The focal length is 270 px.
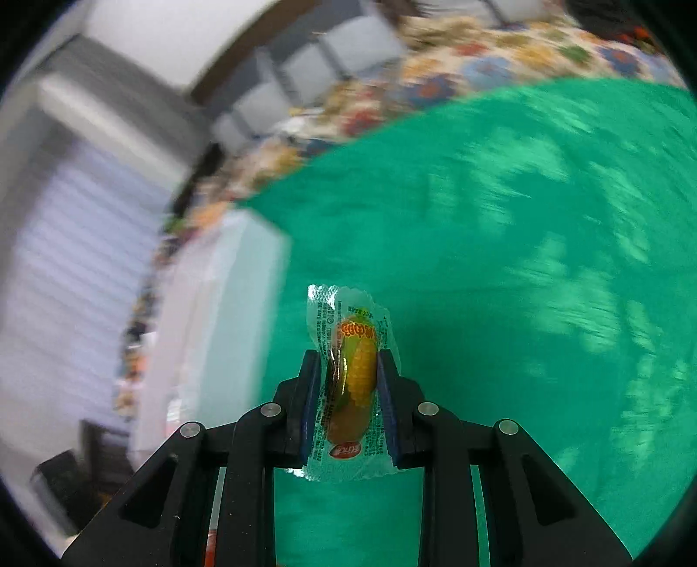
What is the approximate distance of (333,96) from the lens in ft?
2.976

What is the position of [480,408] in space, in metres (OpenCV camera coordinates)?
(0.110, 0.096, 0.186)

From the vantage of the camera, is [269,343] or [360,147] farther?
[360,147]

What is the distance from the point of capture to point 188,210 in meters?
1.412

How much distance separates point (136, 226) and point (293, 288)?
3.107 meters

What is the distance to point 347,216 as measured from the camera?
38.7cm

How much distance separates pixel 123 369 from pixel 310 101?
1646 millimetres

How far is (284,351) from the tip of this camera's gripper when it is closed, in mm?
244

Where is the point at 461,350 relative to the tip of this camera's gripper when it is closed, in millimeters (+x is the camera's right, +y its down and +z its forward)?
(100, 17, 87)

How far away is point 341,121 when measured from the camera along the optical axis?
29.16 inches

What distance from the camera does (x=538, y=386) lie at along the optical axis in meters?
0.163

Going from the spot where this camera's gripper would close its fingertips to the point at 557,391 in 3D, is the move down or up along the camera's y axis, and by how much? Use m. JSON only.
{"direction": "down", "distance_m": 0.042}

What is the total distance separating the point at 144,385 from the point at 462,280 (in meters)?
0.638

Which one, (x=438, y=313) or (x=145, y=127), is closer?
(x=438, y=313)

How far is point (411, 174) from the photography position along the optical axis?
1.121 ft

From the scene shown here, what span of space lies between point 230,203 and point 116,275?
2.313 m

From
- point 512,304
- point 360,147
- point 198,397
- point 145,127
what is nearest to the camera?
point 512,304

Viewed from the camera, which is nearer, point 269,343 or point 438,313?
point 438,313

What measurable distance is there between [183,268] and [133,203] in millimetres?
2853

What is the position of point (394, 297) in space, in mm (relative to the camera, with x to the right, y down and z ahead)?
(52, 8, 283)

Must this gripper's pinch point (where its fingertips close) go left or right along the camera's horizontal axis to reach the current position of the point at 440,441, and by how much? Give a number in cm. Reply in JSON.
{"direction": "right", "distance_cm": 2.4}

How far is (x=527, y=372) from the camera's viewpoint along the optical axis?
173mm

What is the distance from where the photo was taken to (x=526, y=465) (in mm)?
47

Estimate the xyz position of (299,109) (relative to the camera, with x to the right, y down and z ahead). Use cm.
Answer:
(-21.5, -84.2, 104.2)

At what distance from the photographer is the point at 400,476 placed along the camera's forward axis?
197 millimetres

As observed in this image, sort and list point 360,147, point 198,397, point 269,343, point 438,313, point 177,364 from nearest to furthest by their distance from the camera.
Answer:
point 438,313 < point 198,397 < point 269,343 < point 360,147 < point 177,364

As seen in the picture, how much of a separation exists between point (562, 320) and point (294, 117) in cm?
120.9
